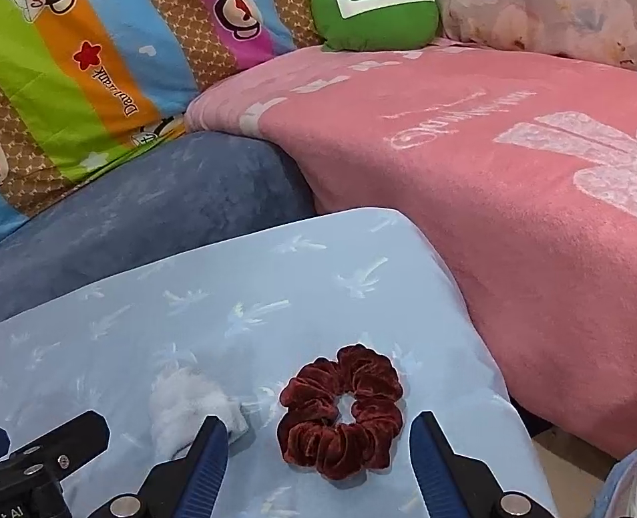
Tell me the distance from the viewpoint to the pink blanket at column 583, row 211.
a) 18.4 cm b) 28.6 cm
b) 28.6 cm
Please compare the point at column 601, row 174 and the dark red scrunchie at column 341, row 412 and say which is nearer to the camera.
a) the point at column 601, row 174 b) the dark red scrunchie at column 341, row 412
b) the dark red scrunchie at column 341, row 412
Is the point at column 479, row 103 more remote from the camera than the point at column 269, row 486?
a) Yes b) No
a) Yes
Give the depth of the point at column 577, row 164 relative to the camera.
a) 68.0 cm b) 278.8 cm c) 137.7 cm d) 33.6 cm
d) 33.6 cm
Is the point at column 475, row 407 more distant from the camera than 10 cm?
a) No b) Yes
b) Yes
